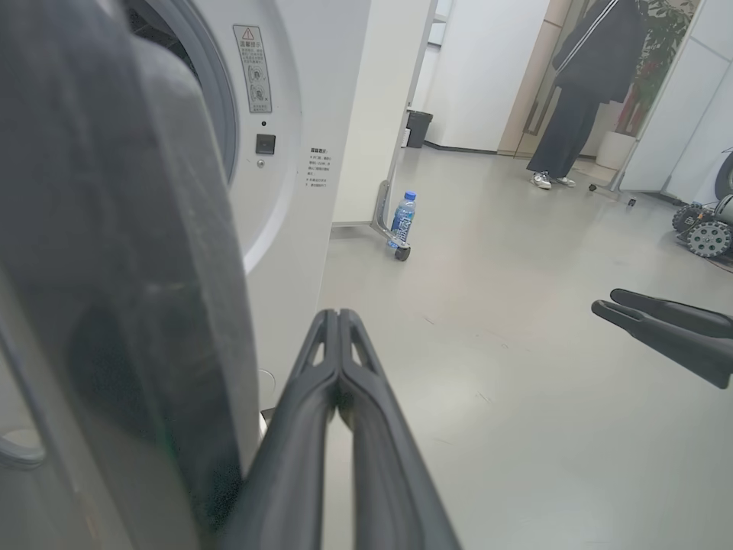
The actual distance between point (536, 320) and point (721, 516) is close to 55 cm.
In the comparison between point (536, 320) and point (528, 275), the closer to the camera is point (536, 320).
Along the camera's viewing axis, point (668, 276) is 168 cm out.
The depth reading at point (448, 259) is 137 cm.
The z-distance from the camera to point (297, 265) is 47 cm.
